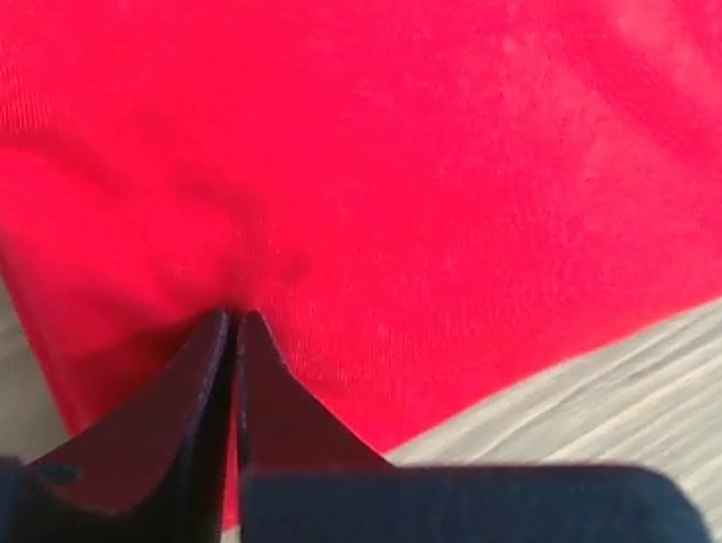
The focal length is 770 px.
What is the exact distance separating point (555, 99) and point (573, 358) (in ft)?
0.210

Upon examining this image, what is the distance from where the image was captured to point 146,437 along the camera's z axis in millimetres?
85

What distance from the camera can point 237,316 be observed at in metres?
0.145

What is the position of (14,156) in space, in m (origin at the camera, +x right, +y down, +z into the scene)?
(-0.056, -0.018, 0.118)

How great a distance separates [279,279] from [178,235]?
23 mm

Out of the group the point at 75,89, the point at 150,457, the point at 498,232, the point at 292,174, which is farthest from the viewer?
the point at 498,232

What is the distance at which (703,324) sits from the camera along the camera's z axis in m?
0.233

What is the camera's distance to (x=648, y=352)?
22.5 cm

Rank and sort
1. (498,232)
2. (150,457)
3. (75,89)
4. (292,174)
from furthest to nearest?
(498,232)
(292,174)
(75,89)
(150,457)

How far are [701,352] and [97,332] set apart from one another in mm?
178

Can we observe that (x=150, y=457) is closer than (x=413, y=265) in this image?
Yes

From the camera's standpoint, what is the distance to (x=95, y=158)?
0.125 m

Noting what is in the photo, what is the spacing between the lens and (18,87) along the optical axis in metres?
0.114

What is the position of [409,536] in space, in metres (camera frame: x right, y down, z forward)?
(0.002, 0.011, 0.033)

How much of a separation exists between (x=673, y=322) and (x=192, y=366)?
0.159 m

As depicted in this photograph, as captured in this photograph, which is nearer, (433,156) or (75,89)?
(75,89)

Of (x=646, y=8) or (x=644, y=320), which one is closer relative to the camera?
(x=646, y=8)

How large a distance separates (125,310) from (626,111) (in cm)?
12.1

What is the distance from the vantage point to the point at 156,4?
0.123 m

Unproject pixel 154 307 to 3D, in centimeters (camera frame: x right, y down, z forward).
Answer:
(-3.7, 0.6, 13.7)

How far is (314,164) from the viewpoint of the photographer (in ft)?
0.484

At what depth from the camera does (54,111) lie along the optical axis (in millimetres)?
118

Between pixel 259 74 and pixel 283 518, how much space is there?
0.375 ft
